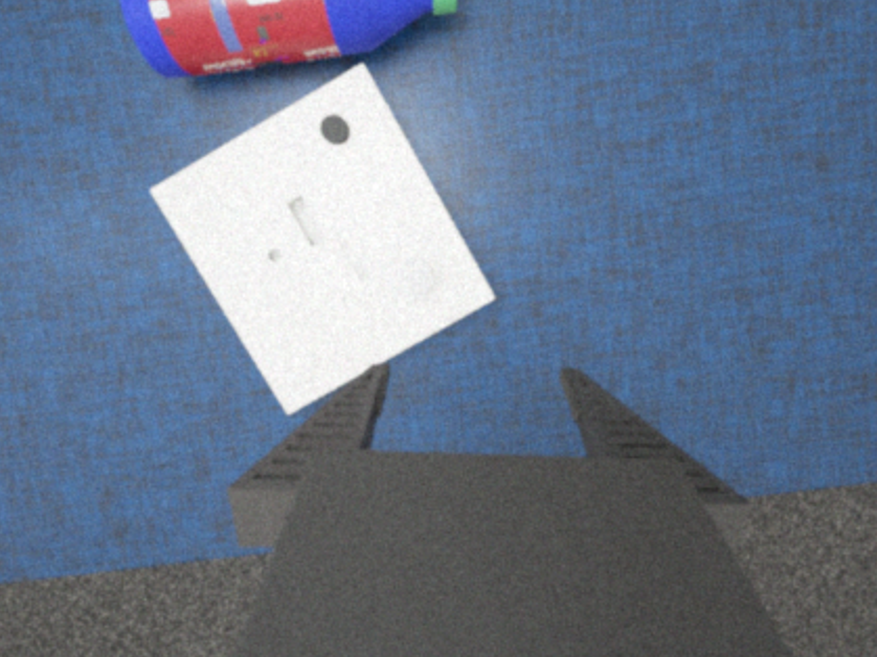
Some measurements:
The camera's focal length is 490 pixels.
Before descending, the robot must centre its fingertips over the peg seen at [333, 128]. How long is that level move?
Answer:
0.137 m.
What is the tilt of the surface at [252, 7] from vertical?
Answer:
67 deg.
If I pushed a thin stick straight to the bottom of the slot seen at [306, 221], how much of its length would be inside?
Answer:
0.012 m.
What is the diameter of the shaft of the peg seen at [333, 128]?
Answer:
0.017 m.
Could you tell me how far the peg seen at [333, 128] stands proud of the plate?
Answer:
0.009 m.
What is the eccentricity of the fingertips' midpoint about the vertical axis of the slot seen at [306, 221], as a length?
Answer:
0.114 m.
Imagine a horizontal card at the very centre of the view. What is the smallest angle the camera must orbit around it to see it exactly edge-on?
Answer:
79 deg.
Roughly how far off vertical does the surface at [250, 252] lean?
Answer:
90 deg.
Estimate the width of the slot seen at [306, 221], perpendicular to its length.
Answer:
0.011 m.
